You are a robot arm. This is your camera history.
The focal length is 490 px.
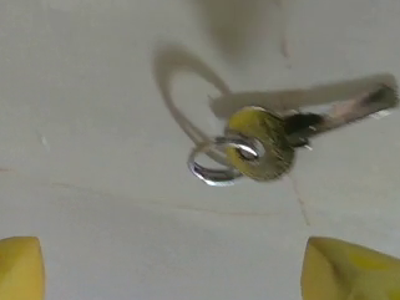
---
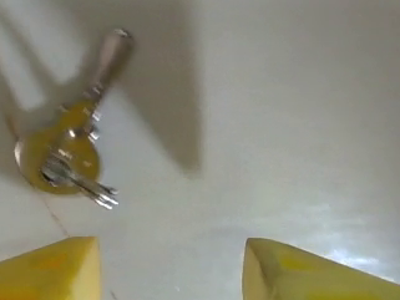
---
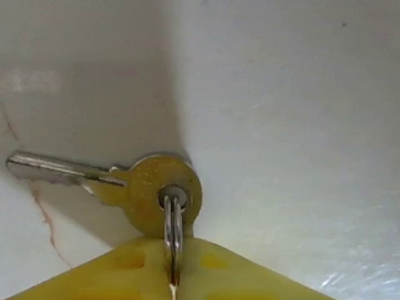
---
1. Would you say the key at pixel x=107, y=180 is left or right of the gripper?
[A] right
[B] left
B
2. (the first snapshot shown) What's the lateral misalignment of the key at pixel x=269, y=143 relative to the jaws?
right: 2 cm
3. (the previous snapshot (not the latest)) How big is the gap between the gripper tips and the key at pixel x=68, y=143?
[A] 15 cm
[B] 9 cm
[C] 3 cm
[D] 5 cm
C
